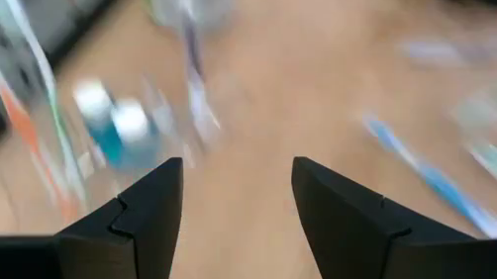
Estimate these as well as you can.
Prompt: Tell me whether the jaws would still fall short of the toothbrush at 479,217 once pushed 29 centimeters along their axis. Yes or no?
Response: No.

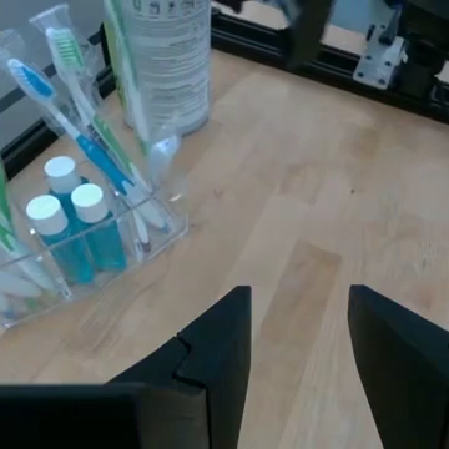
Prompt: Tell me whether the jaws would still fall short of the white cap at 46,213 once pushed 33 centimeters along their axis. Yes or no?
Response: No.

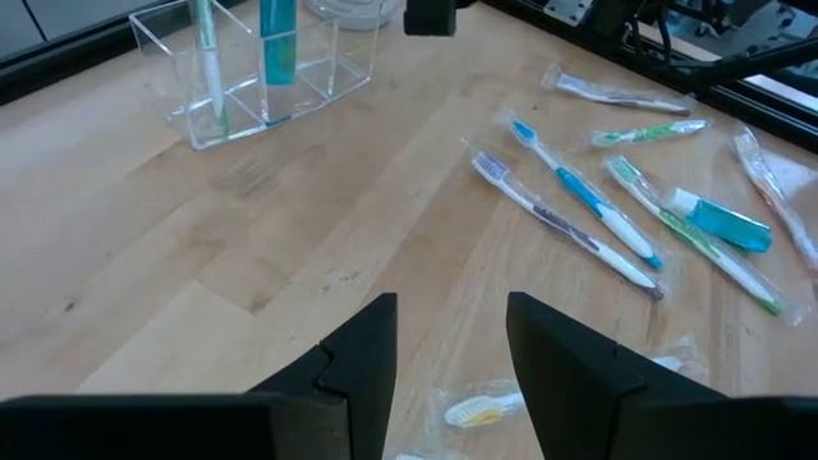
Prompt: Tell me whether the jaws would still fall short of the toothbrush at 492,170 once pushed 10 centimeters along their axis. Yes or no?
Response: Yes.

